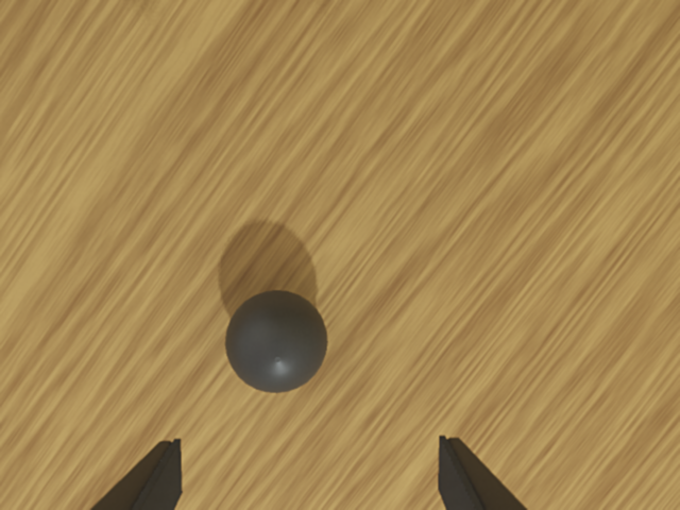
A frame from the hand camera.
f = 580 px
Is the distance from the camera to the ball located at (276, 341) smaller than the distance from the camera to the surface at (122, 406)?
yes
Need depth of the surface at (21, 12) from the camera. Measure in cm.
21.2 centimetres
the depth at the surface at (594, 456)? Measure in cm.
27.8 centimetres
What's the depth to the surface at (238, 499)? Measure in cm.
25.9 centimetres
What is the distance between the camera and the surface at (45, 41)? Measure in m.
0.215 metres
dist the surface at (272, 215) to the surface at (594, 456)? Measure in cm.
19.1 centimetres
